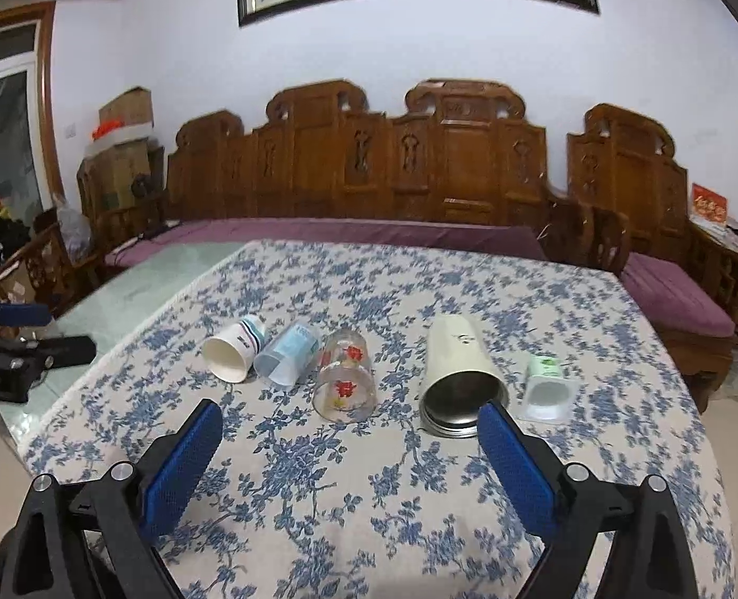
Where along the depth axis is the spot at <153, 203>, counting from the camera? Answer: 1.63 metres
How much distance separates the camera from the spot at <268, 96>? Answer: 1.40 metres
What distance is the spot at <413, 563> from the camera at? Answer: 0.20 metres
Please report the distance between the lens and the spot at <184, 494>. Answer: 0.07 metres
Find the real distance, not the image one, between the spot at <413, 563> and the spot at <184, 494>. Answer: 0.22 metres
